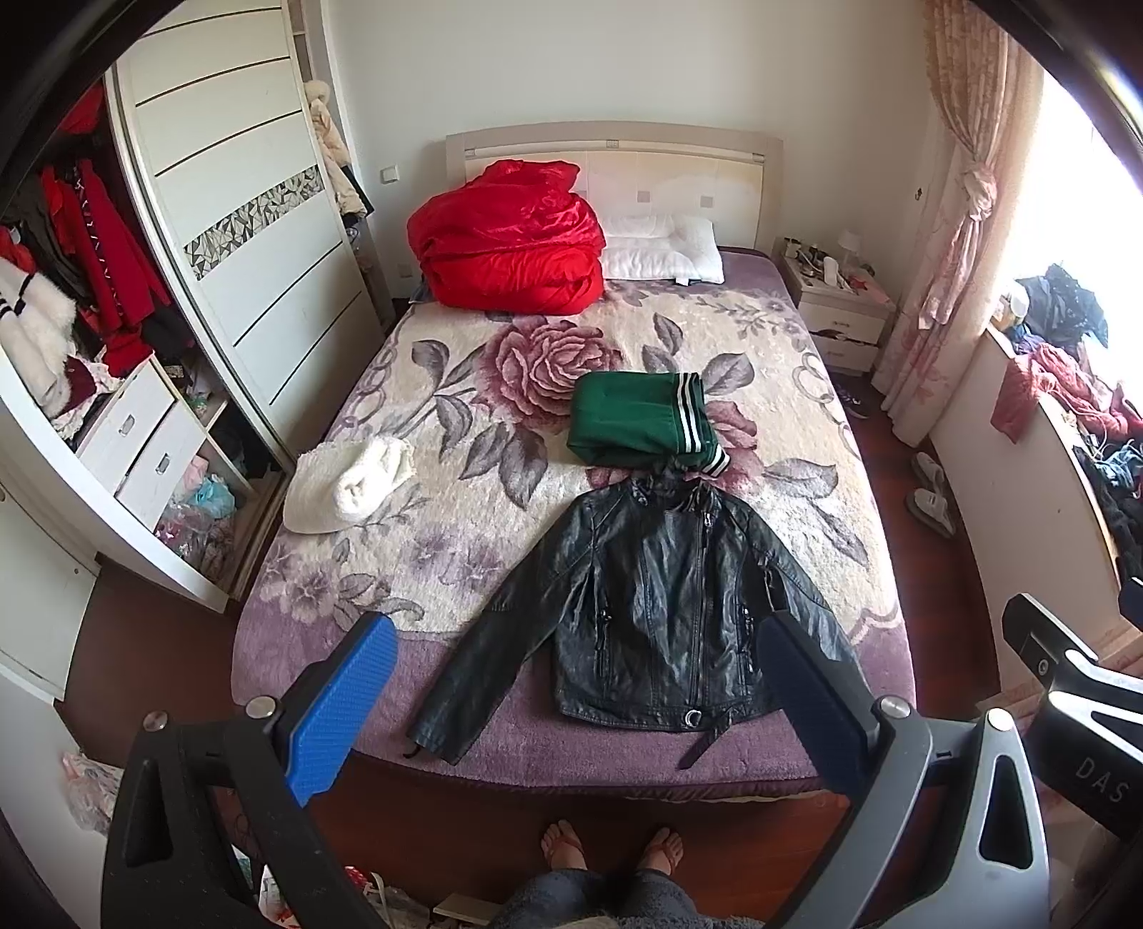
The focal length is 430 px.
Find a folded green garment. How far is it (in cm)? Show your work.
Position in the image: (635, 422)
Edges: (570, 414), (711, 426)
Span in the image = √((711 − 570)² + (426 − 414)²) = 142 px
Actual span ≈ 38.1 cm
Distance from the camera = focal length × actual span ÷ span in the image = 430 × 38.1 ÷ 142 = 115.4 cm
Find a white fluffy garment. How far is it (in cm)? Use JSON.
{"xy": [351, 487], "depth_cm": 98.3}
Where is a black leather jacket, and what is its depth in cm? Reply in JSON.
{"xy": [658, 614], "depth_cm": 84.6}
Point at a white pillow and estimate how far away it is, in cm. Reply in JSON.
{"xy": [664, 250], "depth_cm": 176.1}
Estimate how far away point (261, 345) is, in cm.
141.4
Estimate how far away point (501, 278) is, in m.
1.45
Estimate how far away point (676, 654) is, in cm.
79.2
